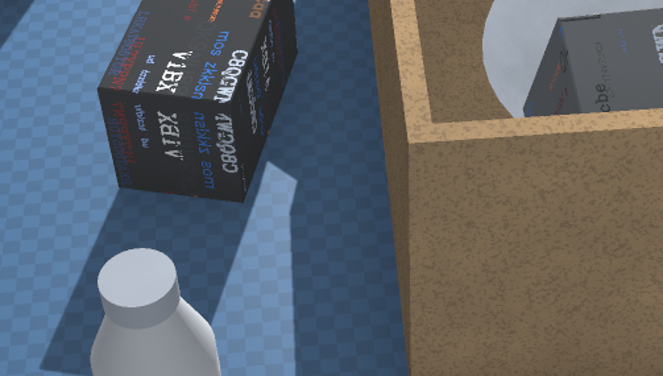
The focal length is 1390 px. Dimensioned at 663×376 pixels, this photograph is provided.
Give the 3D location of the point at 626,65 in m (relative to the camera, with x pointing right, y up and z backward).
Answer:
(0.127, 0.053, -0.594)

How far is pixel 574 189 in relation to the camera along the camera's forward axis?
1.877ft

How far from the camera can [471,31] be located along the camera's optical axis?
2.824 ft

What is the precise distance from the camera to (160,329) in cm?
53.8

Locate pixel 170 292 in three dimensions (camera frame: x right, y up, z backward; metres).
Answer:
(-0.061, -0.040, -0.530)

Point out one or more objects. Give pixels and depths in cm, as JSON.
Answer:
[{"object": "box", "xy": [201, 73], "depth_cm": 73.3}]

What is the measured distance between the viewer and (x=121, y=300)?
0.526m

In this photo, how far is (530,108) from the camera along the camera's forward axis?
26.35 inches

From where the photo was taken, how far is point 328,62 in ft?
2.790

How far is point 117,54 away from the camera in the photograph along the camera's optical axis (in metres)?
0.747

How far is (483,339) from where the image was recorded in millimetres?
639
